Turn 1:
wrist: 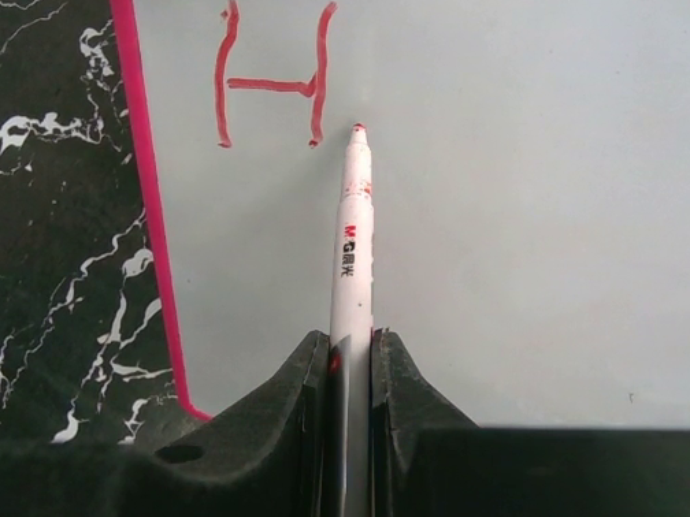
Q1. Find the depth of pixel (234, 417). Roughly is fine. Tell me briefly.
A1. About 9 centimeters.

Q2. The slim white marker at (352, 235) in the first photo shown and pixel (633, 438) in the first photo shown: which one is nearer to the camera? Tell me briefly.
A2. Looks like pixel (633, 438) in the first photo shown.

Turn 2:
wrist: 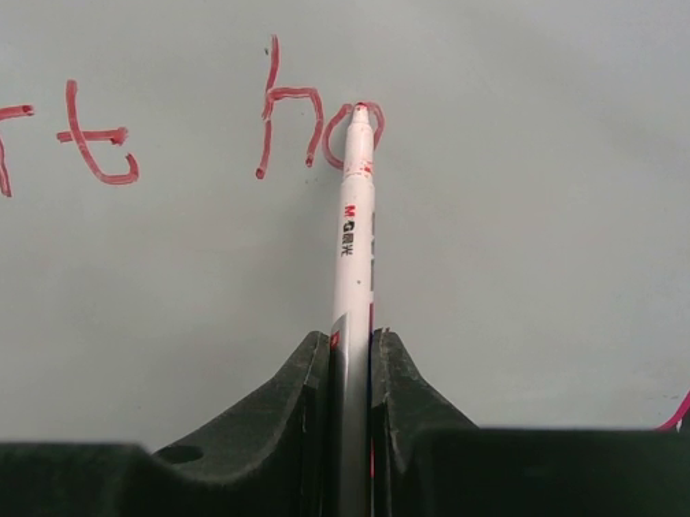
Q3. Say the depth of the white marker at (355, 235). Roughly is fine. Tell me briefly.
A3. Maybe 16 centimeters.

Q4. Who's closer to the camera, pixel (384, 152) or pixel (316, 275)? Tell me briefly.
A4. Pixel (384, 152) is closer to the camera.

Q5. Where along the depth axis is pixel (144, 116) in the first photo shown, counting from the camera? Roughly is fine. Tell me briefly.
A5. It's about 18 centimeters away.

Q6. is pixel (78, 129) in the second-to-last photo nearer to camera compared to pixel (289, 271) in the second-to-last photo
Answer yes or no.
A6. no

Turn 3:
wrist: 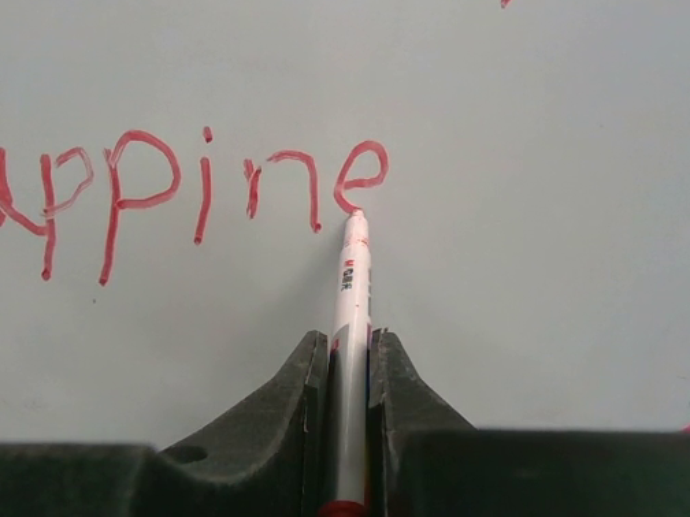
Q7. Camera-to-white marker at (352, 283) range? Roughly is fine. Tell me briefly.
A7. The camera is 17 centimeters from the white marker at (352, 283).

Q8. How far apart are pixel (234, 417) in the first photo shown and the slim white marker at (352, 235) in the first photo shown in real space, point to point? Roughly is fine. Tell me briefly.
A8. approx 7 centimeters

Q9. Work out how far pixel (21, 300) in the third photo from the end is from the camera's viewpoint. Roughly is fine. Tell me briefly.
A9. Estimated at 36 centimeters.

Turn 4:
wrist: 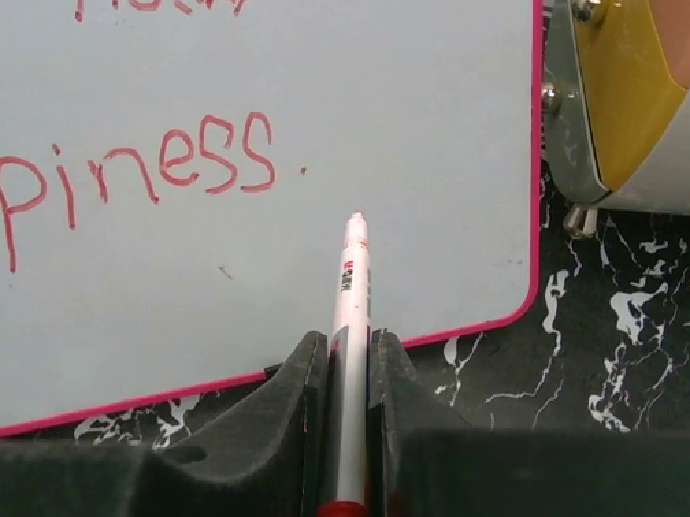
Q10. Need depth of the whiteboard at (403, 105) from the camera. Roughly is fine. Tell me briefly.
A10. 31 centimeters, roughly.

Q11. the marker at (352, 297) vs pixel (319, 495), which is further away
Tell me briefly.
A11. The marker at (352, 297).

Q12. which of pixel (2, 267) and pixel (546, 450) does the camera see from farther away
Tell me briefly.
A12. The more distant is pixel (2, 267).

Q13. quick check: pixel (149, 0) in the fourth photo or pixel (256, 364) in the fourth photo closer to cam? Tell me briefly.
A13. Pixel (149, 0) in the fourth photo is in front.

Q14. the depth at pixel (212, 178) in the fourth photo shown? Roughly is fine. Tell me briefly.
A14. I'd estimate 30 centimeters.

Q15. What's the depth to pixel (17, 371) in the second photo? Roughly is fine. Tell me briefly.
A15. That's 24 centimeters.

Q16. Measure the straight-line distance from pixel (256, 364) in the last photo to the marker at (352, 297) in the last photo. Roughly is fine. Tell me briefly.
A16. Around 19 centimeters, point to point.

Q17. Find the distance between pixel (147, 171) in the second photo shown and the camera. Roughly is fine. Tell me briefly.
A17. Roughly 19 centimeters from the viewpoint.

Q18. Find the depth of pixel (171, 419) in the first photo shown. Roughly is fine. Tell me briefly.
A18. I'd estimate 36 centimeters.

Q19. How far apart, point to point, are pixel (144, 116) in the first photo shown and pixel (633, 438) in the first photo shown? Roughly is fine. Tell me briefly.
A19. They're about 18 centimeters apart.

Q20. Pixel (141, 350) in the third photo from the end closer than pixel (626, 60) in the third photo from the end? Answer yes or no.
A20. no

